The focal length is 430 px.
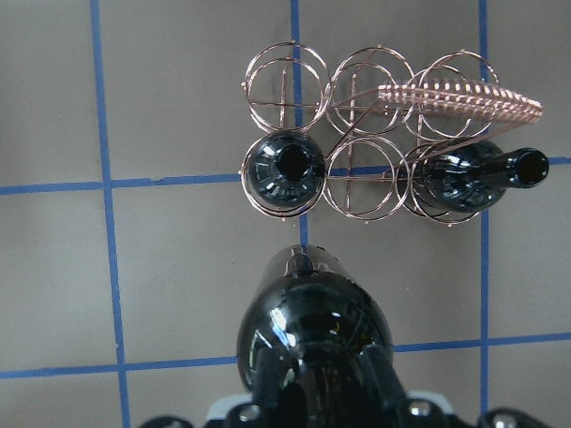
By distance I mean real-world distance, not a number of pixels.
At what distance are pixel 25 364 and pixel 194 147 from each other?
35.8cm

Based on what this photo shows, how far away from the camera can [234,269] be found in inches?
22.05

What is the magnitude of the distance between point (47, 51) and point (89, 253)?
9.94 inches

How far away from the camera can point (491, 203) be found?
0.39m

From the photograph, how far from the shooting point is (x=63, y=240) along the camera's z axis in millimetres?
550

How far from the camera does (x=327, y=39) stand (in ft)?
1.75

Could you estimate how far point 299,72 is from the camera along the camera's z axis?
0.54 m

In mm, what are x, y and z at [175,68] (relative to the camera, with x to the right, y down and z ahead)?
(-134, -178, 532)

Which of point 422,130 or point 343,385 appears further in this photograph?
point 422,130

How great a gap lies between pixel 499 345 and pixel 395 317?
5.89 inches

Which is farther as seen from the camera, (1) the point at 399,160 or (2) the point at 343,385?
(1) the point at 399,160

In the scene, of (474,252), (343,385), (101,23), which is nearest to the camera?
(343,385)

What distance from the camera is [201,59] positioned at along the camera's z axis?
53.2cm

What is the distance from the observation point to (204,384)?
0.57 meters

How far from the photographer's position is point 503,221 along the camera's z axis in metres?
0.56

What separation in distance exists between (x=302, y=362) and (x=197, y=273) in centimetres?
42.2

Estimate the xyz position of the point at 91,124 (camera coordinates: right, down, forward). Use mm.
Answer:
(-239, -111, 536)

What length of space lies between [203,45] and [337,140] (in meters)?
0.20

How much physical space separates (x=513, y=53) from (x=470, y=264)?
27.5cm

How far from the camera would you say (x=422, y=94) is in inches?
9.04

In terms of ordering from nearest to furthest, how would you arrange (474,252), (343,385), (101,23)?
1. (343,385)
2. (101,23)
3. (474,252)

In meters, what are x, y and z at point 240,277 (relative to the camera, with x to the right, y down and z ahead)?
(-0.058, 0.082, 0.561)
